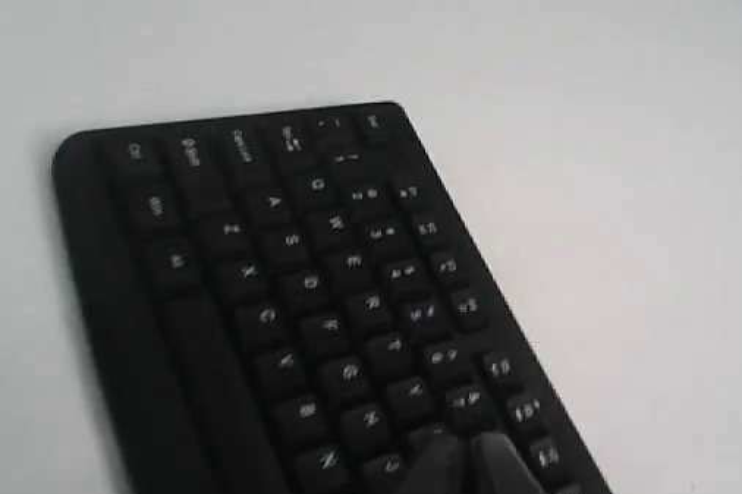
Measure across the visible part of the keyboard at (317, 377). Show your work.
True span ≈ 14.3 cm
Edges: (117, 436), (514, 321)
Span in pixels = √((514 - 117)² + (436 - 321)²) = 413 px
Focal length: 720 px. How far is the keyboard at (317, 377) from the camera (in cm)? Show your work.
Depth = focal length × true span / span in pixels = 720 × 14.3 / 413 = 24.9 cm
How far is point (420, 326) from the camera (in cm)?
26.3
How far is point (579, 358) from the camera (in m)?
0.316
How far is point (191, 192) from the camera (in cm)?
25.9
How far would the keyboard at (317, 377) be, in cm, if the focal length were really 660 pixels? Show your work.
Depth = focal length × true span / span in pixels = 660 × 14.3 / 413 = 22.9 cm
